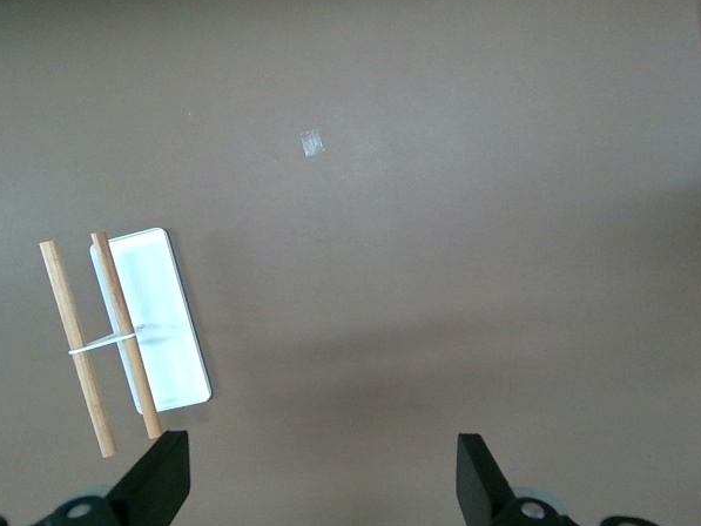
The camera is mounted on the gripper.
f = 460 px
The range from the camera to the white tray @ [168, 335] is 0.609 metres.
From where the picture was taken, point [486, 463] is about 0.126 metres away.
A string stretched from point [486, 463] to the white tray @ [168, 335] would measure 0.560 metres.
Point [36, 329] lies at a distance from point [647, 88] of about 0.851 metres.
